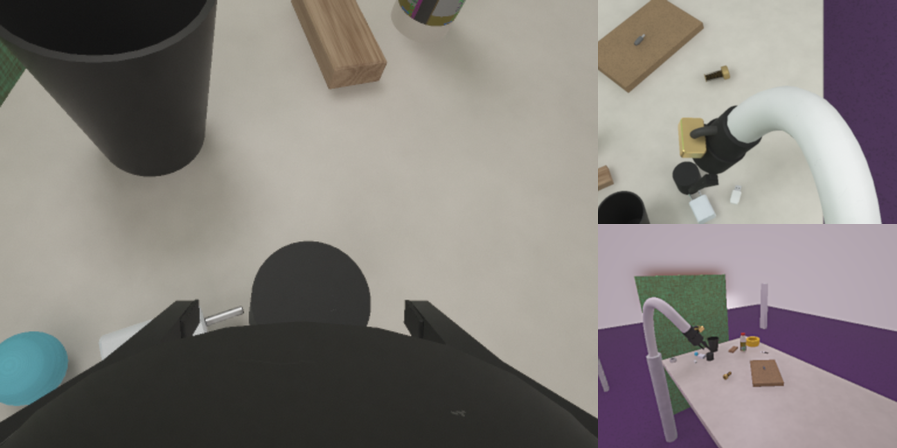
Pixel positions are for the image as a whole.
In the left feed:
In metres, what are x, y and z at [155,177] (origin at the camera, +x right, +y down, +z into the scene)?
(-0.081, -0.027, 0.224)

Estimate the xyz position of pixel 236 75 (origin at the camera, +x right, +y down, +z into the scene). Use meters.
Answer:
(-0.041, -0.098, 0.260)

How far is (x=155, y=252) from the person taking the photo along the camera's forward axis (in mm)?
207

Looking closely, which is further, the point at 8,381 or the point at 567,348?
the point at 567,348

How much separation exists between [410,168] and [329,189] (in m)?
0.057

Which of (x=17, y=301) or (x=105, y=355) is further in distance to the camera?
(x=17, y=301)

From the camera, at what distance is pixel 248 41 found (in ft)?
0.894

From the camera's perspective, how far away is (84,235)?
0.673ft

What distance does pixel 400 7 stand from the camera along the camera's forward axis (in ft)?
0.941

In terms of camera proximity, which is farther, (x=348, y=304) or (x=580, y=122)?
(x=580, y=122)

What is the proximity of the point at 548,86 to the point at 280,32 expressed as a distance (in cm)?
20.5

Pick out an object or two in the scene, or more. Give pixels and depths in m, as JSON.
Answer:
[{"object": "ball", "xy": [31, 366], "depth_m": 0.155}, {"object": "cylinder", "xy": [309, 287], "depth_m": 0.167}, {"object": "block", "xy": [340, 41], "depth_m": 0.258}, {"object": "cup", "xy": [127, 89], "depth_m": 0.145}]

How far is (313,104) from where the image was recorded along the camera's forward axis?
25.9cm

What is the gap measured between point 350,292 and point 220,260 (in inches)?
3.02

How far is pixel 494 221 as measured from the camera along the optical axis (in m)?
0.243

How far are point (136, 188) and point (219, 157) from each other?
50 millimetres

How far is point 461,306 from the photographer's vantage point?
0.718 ft

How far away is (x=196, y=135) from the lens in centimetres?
21.0
